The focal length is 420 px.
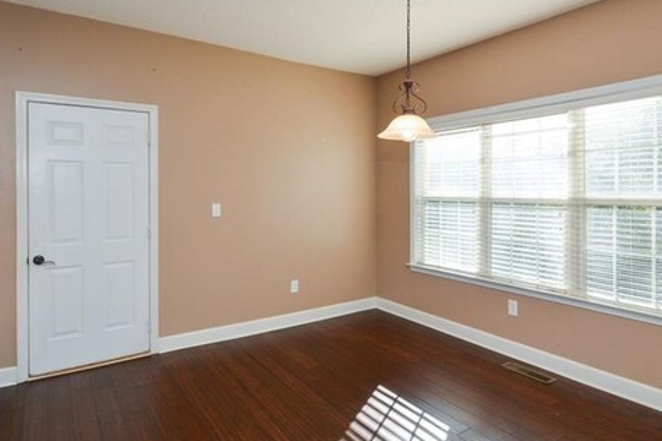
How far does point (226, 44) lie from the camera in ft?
13.3

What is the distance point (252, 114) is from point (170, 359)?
7.96 feet

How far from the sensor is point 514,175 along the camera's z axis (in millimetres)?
3635

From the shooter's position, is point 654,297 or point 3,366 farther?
point 3,366

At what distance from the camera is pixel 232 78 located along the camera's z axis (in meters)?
4.19

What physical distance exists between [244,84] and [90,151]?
60.0 inches

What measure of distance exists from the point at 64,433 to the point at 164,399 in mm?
588

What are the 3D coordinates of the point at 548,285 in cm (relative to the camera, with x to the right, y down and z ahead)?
(179, 53, 339)

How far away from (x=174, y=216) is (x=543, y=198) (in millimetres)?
3239

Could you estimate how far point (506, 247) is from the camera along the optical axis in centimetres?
373

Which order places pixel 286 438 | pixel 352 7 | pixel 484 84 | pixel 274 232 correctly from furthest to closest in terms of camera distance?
1. pixel 274 232
2. pixel 484 84
3. pixel 352 7
4. pixel 286 438

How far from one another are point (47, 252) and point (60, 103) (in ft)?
3.88

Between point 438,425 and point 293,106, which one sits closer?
point 438,425

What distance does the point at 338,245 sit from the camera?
16.4 ft

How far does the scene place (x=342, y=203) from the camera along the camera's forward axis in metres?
5.02

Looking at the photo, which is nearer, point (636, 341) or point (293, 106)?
point (636, 341)

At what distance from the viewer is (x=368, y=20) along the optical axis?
3444 mm

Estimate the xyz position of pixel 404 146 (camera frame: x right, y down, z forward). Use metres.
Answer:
(0.86, -0.85, 4.81)

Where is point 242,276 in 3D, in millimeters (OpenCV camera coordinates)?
(-884, 569, 4354)

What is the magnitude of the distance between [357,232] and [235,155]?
1745mm

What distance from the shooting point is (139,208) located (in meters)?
3.79

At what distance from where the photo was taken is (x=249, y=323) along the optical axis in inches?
173

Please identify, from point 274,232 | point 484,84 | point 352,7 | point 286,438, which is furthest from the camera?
point 274,232
